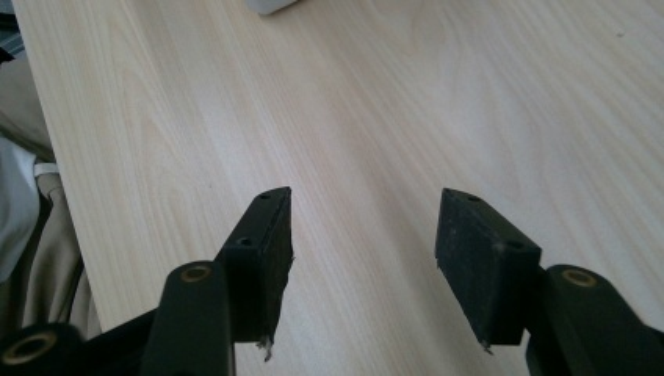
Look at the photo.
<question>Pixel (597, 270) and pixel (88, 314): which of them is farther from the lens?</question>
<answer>pixel (88, 314)</answer>
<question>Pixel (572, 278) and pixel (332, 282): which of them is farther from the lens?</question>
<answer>pixel (332, 282)</answer>
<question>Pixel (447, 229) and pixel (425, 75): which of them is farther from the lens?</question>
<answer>pixel (425, 75)</answer>
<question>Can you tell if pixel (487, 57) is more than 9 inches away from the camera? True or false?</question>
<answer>False.</answer>
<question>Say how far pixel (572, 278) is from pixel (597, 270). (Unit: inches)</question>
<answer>4.7</answer>
